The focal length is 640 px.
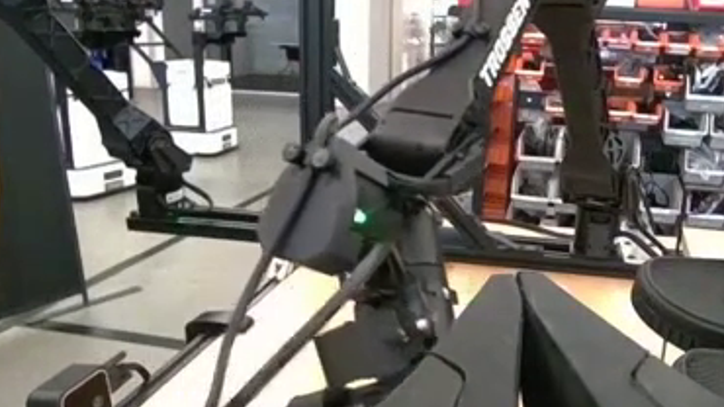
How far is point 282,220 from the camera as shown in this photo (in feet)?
1.235

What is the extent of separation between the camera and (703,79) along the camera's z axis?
6.175 ft

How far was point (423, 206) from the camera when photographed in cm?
42.1

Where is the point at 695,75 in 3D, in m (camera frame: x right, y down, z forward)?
(1.078, -0.415, 1.898)

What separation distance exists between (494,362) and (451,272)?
2.272ft

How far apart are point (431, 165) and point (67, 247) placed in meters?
2.269

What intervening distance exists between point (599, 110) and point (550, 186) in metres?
1.607

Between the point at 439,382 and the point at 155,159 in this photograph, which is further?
the point at 155,159

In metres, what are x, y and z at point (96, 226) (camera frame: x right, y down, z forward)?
(-1.256, 0.106, 3.242)

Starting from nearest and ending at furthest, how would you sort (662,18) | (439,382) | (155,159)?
(439,382) → (155,159) → (662,18)

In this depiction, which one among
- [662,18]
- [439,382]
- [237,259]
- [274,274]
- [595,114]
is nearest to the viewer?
[439,382]

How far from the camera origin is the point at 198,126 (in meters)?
3.883

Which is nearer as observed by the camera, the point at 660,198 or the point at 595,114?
the point at 595,114

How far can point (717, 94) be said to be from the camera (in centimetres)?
188.0

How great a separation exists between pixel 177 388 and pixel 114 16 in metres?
3.476

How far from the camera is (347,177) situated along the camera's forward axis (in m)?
0.368

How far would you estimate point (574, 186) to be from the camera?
28.99 inches

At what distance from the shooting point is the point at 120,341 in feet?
7.131

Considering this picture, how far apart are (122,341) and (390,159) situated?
1974mm

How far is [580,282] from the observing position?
2.357 feet

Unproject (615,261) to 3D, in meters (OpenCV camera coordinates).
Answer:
(0.311, 0.071, 0.739)

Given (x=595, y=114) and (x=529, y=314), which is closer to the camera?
(x=529, y=314)

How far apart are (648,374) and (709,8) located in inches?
87.10
